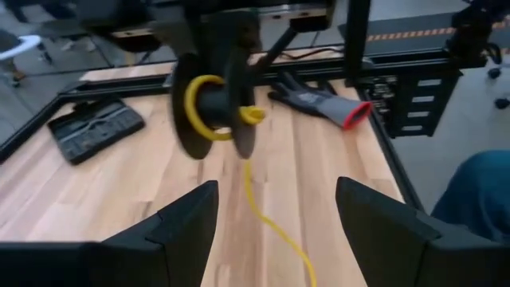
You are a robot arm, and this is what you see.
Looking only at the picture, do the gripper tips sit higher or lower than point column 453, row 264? higher
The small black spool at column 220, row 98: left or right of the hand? left
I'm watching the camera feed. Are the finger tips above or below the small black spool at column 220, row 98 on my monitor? below
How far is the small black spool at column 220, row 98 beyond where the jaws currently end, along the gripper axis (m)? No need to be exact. 0.06 m
